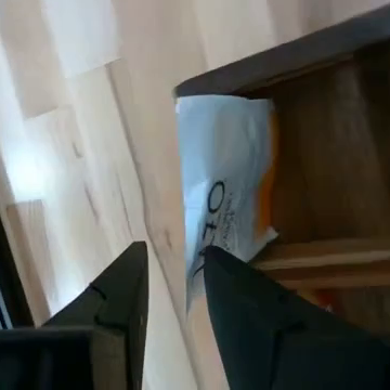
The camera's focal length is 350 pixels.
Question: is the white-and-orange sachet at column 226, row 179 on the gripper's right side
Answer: Yes

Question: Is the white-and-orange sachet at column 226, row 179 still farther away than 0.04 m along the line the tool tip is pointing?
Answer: No

